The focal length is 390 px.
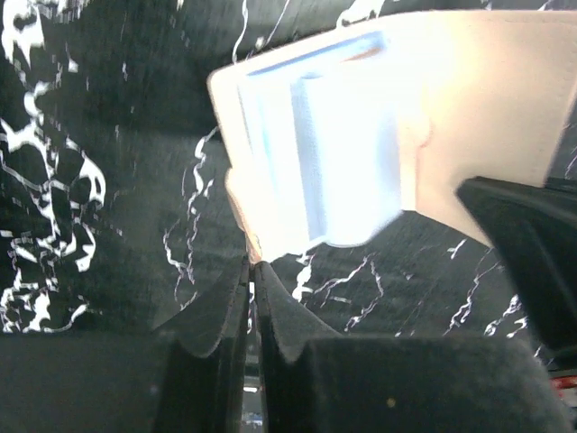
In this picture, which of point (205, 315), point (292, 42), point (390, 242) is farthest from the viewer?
point (390, 242)

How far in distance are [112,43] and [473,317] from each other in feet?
1.003

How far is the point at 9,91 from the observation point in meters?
0.165

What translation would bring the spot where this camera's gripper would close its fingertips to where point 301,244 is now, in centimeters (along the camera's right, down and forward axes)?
(2.2, -0.4, 6.6)

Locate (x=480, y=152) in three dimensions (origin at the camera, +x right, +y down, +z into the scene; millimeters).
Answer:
(83, -28, 176)

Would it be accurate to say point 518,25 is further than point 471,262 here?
No

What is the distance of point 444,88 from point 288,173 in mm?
77

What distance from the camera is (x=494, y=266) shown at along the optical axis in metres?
0.280

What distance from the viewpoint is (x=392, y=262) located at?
0.264 m

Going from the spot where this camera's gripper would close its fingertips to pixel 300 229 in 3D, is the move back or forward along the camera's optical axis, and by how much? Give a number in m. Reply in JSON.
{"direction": "forward", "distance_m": 0.058}

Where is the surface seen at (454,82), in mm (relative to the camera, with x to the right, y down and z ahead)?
(70, -56, 170)

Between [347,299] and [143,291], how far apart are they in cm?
13.9

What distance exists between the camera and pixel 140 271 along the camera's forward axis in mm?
237

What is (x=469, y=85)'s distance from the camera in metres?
0.167

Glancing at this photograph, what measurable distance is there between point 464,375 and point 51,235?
0.770ft

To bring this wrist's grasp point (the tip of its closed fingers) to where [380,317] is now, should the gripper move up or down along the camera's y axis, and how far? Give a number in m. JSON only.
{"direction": "down", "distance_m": 0.056}

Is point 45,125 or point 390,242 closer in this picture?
point 45,125

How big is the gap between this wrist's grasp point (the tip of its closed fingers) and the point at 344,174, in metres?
0.073

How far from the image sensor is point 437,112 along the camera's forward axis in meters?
0.184

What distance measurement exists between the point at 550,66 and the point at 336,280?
0.167 m

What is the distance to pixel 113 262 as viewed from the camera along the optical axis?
230mm

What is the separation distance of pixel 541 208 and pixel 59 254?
24.3 cm

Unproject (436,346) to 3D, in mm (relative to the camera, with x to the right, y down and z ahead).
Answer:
(13, 11, 34)

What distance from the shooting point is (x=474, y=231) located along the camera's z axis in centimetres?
19.2

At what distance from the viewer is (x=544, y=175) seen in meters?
0.157

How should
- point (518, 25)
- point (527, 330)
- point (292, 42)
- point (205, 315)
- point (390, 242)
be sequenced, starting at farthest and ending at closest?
point (527, 330)
point (390, 242)
point (292, 42)
point (518, 25)
point (205, 315)

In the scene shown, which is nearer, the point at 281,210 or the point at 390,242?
the point at 281,210
